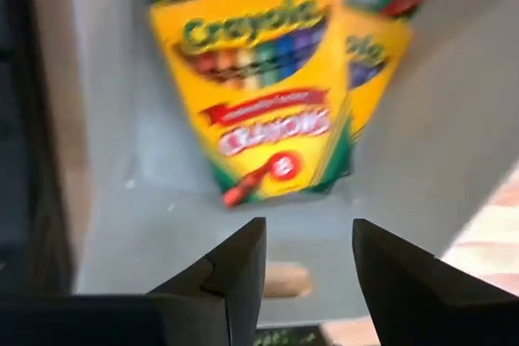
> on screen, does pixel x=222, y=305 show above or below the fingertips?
below
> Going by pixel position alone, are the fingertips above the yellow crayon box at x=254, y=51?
no
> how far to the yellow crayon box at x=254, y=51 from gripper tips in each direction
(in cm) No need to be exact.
left: 2 cm, then up: 6 cm, then forward: 4 cm
